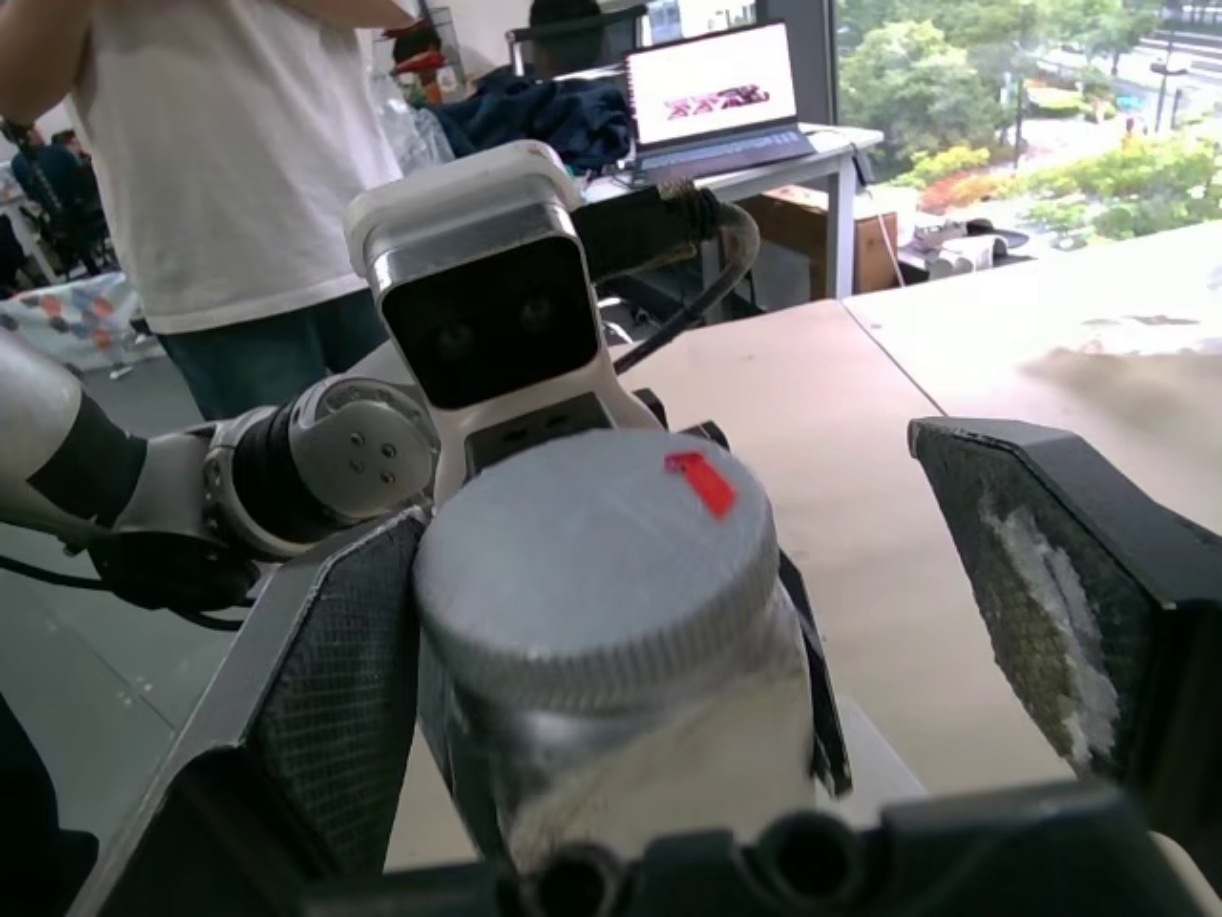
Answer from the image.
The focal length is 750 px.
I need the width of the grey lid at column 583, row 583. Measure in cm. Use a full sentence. The physical width of the grey lid at column 583, row 583 comes out to 4.3 cm.
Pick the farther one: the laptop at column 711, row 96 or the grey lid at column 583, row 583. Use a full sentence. When the laptop at column 711, row 96 and the grey lid at column 583, row 583 are compared by camera distance, the farther is the laptop.
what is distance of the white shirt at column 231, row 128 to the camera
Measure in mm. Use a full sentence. Relative to the camera, the white shirt at column 231, row 128 sits at a depth of 914 mm.
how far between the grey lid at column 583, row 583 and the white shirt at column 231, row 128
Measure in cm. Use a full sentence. The 3D distance between the grey lid at column 583, row 583 and the white shirt at column 231, row 128 comes to 103.5 cm.
